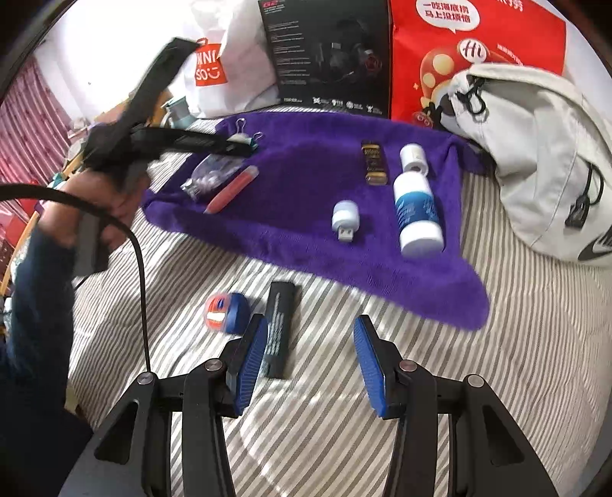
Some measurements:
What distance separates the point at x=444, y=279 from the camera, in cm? 14.0 centimetres
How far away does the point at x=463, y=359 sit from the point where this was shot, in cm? 14.3 centimetres
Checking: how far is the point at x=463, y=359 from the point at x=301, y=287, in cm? 14.6 centimetres
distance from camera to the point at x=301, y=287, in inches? 7.7 inches
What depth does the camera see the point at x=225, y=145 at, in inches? 6.9 inches
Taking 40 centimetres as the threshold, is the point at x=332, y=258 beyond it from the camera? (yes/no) No
